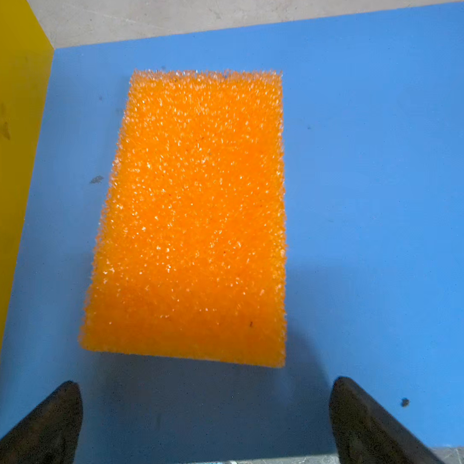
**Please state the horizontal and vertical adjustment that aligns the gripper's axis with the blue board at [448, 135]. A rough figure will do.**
To center the blue board at [448, 135] on the tool axis, the gripper moves 5 inches to the right and 3 inches up.

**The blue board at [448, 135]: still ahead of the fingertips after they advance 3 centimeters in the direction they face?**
Yes

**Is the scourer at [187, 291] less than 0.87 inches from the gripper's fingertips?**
No

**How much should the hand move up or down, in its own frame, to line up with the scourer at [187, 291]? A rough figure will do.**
The up/down offset of the scourer at [187, 291] from the tool axis, in the end effector's frame, is 1 inch up.

